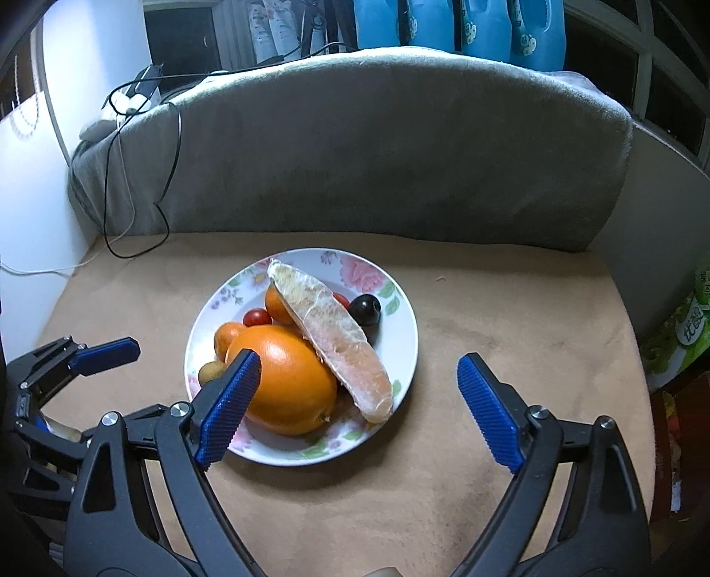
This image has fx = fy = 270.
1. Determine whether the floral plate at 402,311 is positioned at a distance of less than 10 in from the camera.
yes
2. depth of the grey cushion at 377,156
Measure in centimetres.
22.7 cm
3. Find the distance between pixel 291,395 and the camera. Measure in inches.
5.2 in
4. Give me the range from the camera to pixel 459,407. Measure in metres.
0.166 m
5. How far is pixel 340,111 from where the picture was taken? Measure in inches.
7.9 in
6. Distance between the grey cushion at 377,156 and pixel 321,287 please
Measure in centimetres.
13.5 cm
